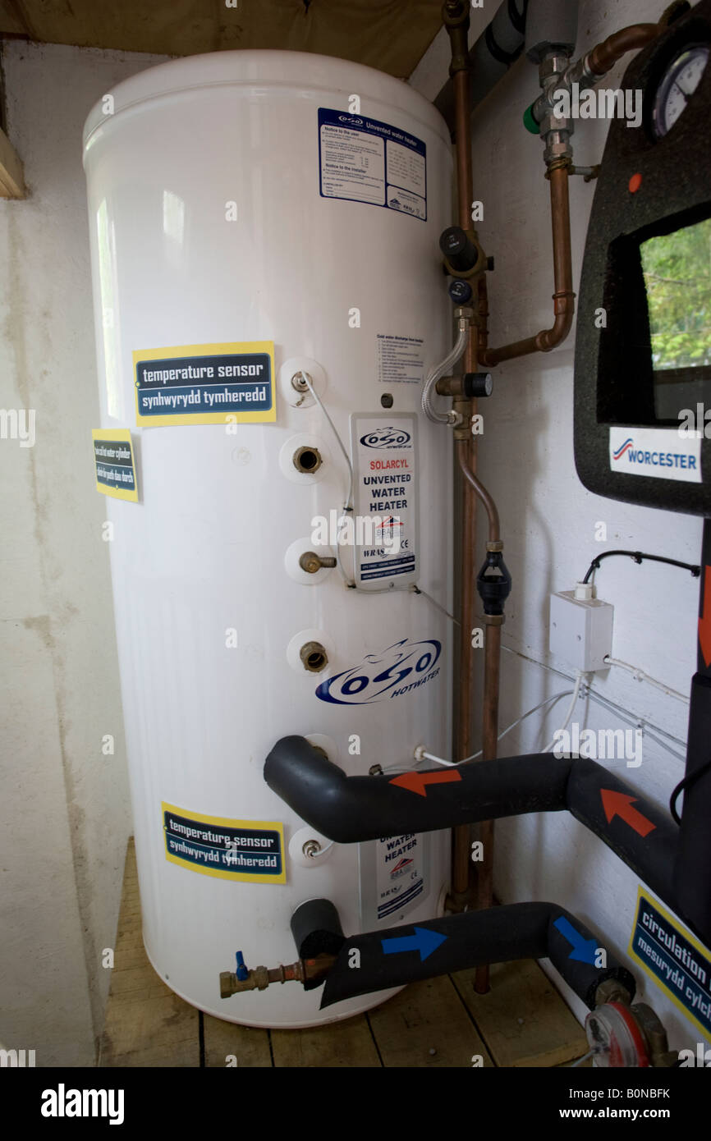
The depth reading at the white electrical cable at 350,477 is 120.3 centimetres.
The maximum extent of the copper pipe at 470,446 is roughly 148.5 centimetres.
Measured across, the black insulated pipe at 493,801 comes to 9.0 centimetres.
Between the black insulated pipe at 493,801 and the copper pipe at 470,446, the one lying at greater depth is the copper pipe.
